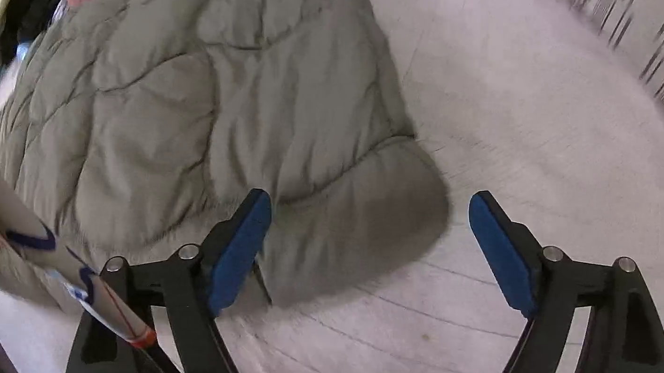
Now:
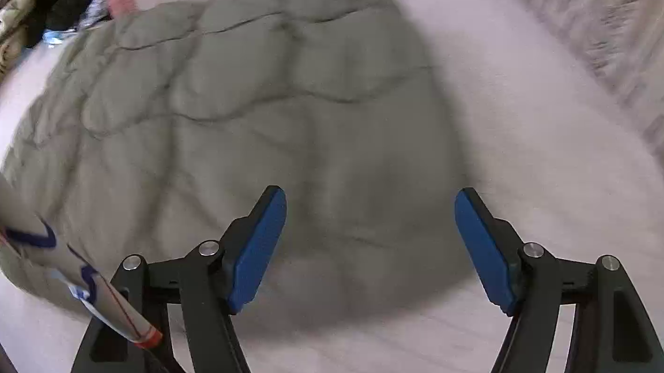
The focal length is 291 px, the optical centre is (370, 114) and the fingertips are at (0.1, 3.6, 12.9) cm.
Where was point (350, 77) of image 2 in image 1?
[259, 23]
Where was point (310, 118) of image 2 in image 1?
[211, 70]
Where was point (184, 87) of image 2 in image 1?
[102, 61]
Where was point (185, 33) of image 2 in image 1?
[117, 12]
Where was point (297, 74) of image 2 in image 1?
[202, 28]
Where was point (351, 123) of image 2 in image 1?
[254, 71]
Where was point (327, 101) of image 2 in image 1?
[231, 51]
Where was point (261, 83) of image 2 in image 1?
[167, 44]
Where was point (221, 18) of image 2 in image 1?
out of view
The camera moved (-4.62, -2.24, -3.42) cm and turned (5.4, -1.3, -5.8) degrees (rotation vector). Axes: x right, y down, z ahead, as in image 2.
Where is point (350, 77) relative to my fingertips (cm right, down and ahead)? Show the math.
Match in image 1: (259, 23)
Lens distortion: too large to triangulate
Estimated depth: about 19.9 cm
Right of the camera = (x - centre x) * depth / focal length = (350 - 370) * 19.9 / 291 = -1.4 cm
Down from the camera = (y - centre y) * depth / focal length = (77 - 114) * 19.9 / 291 = -2.5 cm
Offset = (right, down, depth) - fingertips = (-1.4, -2.5, 19.9) - (0.1, 3.6, 12.9) = (-1.5, -6.1, 7.0) cm
If I closed now, would that point be between the fingertips? no
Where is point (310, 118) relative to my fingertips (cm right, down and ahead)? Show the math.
Match in image 1: (211, 70)
Lens distortion: too large to triangulate
Estimated depth: about 17.6 cm
Right of the camera = (x - centre x) * depth / focal length = (310 - 370) * 17.6 / 291 = -3.6 cm
Down from the camera = (y - centre y) * depth / focal length = (118 - 114) * 17.6 / 291 = 0.2 cm
Offset = (right, down, depth) - fingertips = (-3.6, 0.2, 17.6) - (0.1, 3.6, 12.9) = (-3.7, -3.4, 4.7) cm
If I closed now, would that point be between the fingertips? no
